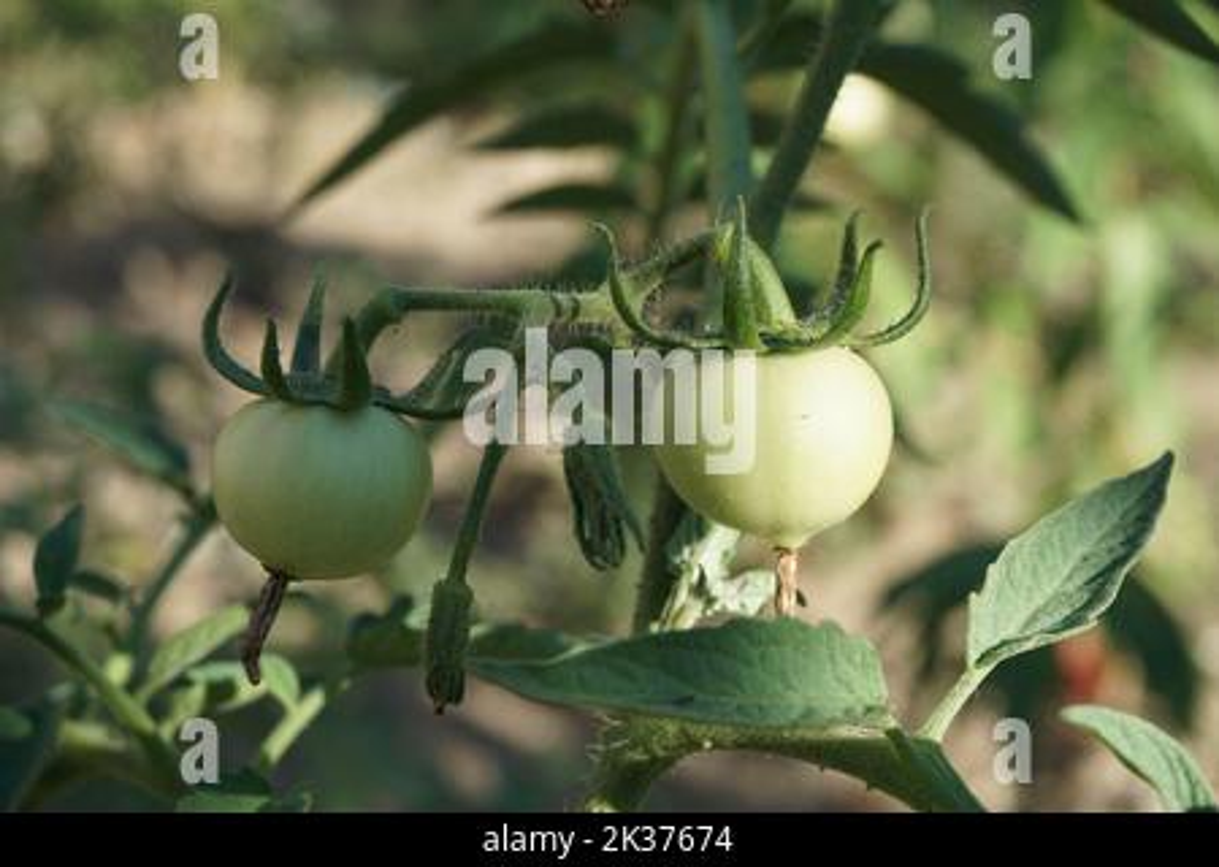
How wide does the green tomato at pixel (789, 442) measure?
3.2 centimetres

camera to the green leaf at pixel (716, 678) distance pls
37.9 centimetres

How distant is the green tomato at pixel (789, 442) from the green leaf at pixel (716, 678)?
4.6 centimetres

